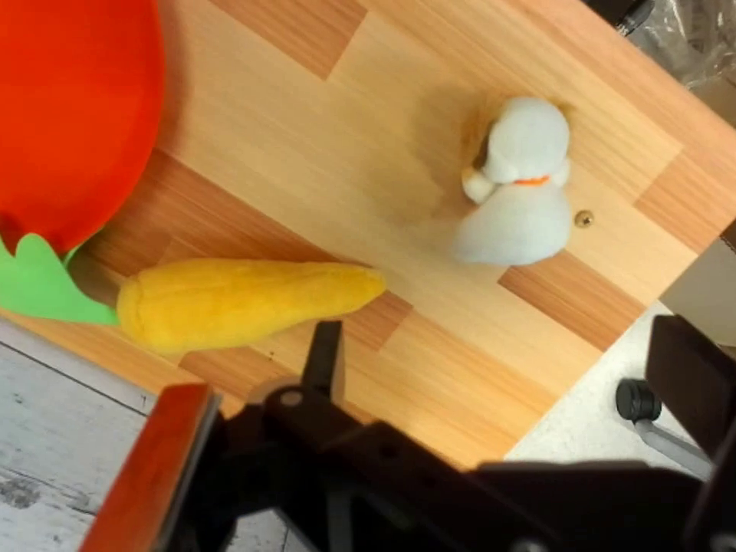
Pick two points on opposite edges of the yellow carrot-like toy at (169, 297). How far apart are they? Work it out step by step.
True span ≈ 3.6 cm
Edges: (162, 352), (175, 262)
Span in pixels = √((175 - 162)² + (352 - 262)²) = 91 px
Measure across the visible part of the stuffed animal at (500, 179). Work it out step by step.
True span ≈ 3.9 cm
Edges: (461, 176), (564, 184)
Span in pixels = √((564 - 461)² + (184 - 176)²) = 103 px
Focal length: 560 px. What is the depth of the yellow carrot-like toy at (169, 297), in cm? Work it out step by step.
Depth = focal length · true span / span in pixels = 560 · 3.6 / 91 = 22.2 cm
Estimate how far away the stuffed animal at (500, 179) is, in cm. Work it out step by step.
Depth = focal length · true span / span in pixels = 560 · 3.9 / 103 = 21.2 cm
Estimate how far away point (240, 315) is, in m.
0.224
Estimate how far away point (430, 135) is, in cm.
22.1
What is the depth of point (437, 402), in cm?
27.0
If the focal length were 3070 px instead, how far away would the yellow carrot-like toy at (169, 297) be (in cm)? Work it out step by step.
Depth = focal length · true span / span in pixels = 3070 · 3.6 / 91 = 121.5 cm
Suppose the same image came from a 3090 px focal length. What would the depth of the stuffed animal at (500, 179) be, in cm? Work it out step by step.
Depth = focal length · true span / span in pixels = 3090 · 3.9 / 103 = 117.0 cm
